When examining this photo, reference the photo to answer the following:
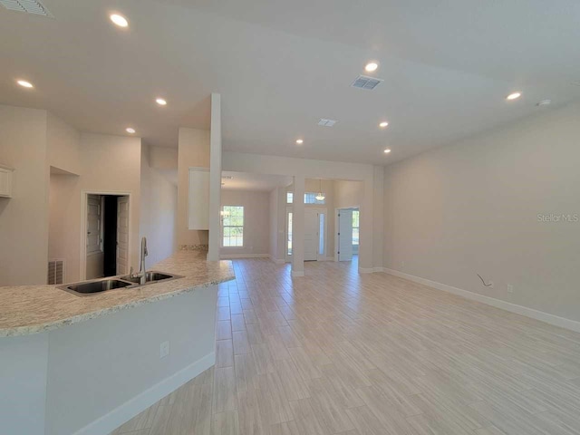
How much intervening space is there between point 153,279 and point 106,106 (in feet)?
10.1

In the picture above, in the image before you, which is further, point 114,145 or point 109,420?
point 114,145

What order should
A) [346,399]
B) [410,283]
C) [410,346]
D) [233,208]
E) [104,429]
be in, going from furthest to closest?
[233,208] → [410,283] → [410,346] → [346,399] → [104,429]

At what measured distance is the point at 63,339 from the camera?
144 cm

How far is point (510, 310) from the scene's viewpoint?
13.4ft

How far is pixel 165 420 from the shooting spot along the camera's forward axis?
178cm

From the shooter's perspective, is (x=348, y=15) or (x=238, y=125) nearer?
(x=348, y=15)

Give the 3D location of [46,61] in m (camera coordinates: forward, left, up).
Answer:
(2.67, 2.64, 1.70)

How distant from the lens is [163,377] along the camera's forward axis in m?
2.03

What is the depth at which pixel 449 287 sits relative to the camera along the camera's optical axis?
5156mm

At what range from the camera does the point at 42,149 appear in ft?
13.1

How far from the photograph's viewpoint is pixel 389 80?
2938mm

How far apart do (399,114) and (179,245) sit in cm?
429

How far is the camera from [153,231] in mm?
6195

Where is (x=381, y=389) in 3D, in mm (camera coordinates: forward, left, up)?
(2145, -792, -1494)

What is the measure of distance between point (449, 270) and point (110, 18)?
642 centimetres

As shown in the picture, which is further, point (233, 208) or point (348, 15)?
point (233, 208)

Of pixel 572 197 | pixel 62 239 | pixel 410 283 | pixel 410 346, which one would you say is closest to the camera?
pixel 410 346

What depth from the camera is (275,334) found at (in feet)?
10.4

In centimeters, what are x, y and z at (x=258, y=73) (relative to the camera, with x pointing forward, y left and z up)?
(286, 36, 167)

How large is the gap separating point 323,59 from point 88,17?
2.13m

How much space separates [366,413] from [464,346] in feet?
5.83

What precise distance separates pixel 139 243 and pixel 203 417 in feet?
14.8
